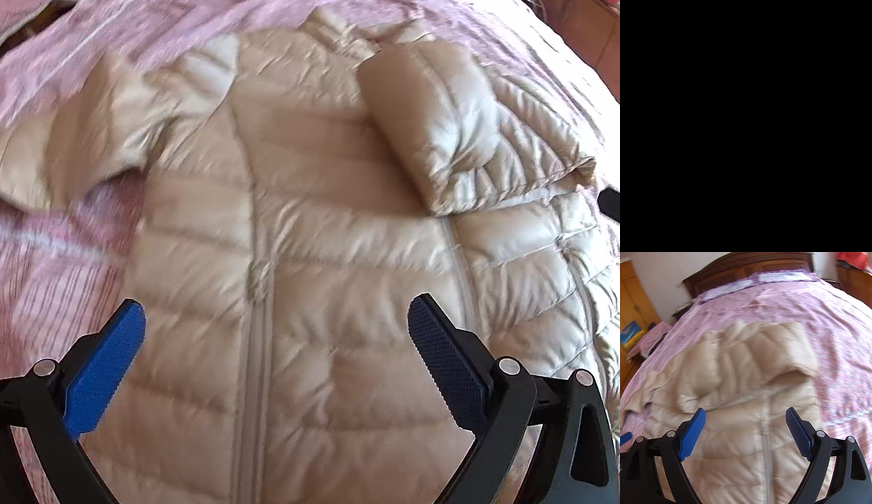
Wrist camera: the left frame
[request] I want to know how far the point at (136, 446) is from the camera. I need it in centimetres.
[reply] ~12.4 cm.
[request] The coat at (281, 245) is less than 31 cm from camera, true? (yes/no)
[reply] Yes.
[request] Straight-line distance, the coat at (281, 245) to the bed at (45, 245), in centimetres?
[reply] ~18.1 cm.
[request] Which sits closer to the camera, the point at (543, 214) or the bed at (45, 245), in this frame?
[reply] The bed at (45, 245).
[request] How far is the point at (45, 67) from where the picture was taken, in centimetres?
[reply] ~30.7 cm.
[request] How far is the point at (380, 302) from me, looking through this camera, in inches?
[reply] ~7.1 in.
